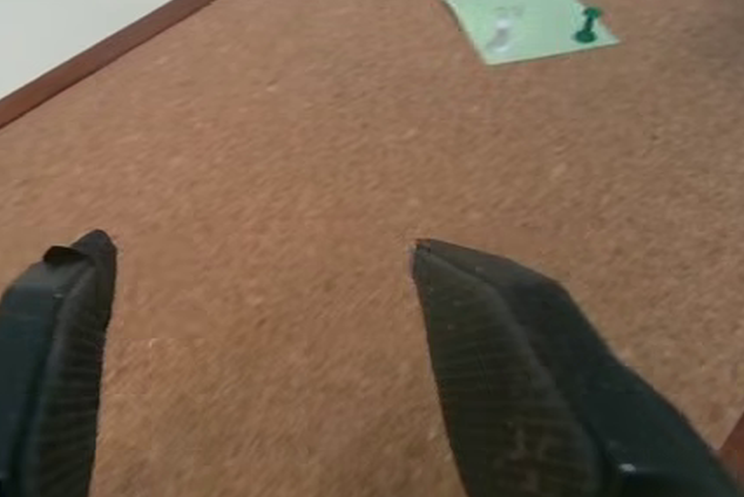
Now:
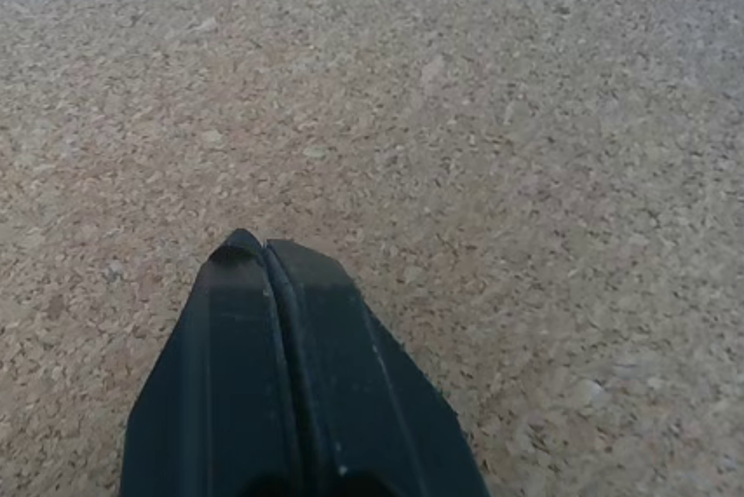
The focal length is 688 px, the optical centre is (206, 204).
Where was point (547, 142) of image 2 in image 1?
[627, 220]
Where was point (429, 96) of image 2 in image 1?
[553, 187]
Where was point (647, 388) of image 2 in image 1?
[661, 357]
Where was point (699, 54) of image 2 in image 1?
out of view
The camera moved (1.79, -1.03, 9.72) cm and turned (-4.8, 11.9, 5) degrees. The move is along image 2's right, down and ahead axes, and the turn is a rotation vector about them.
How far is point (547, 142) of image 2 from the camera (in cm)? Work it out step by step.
Same point in image 1: (627, 220)
Lens distortion: small
Without the rotation = (627, 220) rotated by (4.8, -11.9, -5) degrees = (449, 136)
Shift in x = 449 − 547 = -98 px
Pixels from centre = 449 − 206 = 243 px
Depth = (focal length × move right − pixels from centre × move ahead) / shift = (688 × 1.79 − 243 × 9.72) / (-98) = (1231.52 − 2361.96) / (-98) = -1130.44 / (-98) = 11.5 cm
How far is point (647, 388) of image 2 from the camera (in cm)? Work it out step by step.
Same point in image 1: (661, 357)
Lens distortion: small
Without the rotation = (661, 357) rotated by (4.8, -11.9, -5) degrees = (482, 255)
Shift in x = 482 − 647 = -165 px
Pixels from centre = 482 − 206 = 276 px
Depth = (focal length × move right − pixels from centre × move ahead) / shift = (688 × 1.79 − 276 × 9.72) / (-165) = (1231.52 − 2682.72) / (-165) = -1451.2 / (-165) = 8.8 cm
